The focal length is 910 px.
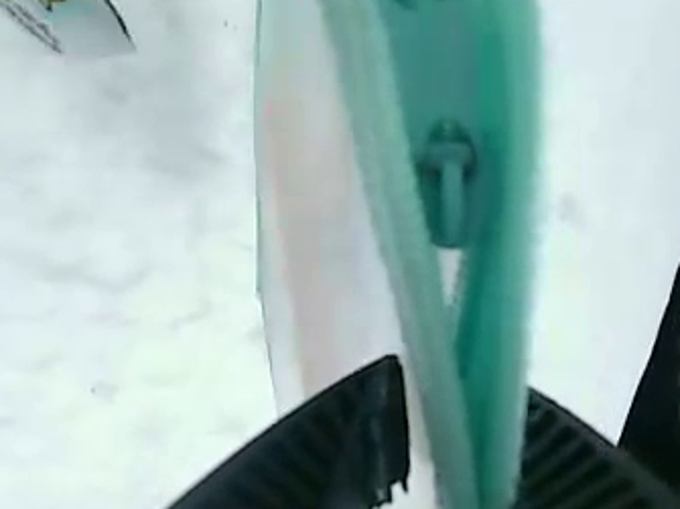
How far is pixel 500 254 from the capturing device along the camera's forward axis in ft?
0.411

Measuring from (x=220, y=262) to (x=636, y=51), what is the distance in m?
0.254

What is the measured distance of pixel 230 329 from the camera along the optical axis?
37.0 centimetres

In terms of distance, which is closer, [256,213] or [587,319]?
[256,213]

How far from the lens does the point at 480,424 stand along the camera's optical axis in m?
0.122

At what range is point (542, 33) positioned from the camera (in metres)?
0.425

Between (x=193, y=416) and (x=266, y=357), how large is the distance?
0.036 metres

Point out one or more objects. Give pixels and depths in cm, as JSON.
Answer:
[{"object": "slider", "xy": [445, 169], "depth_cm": 12.7}]

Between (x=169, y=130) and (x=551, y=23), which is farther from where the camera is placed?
(x=551, y=23)

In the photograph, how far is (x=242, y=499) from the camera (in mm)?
106

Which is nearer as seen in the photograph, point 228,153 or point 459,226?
point 459,226

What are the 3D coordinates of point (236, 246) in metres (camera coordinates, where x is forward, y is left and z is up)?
(0.361, 0.039, 0.003)

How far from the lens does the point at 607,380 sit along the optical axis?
53.5cm

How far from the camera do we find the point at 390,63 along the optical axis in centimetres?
12.7

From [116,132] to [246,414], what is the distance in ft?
0.428

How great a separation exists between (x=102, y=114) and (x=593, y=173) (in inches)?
10.41

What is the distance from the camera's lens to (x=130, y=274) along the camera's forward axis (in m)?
0.339

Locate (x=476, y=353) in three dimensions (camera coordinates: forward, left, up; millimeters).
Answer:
(124, -19, -14)
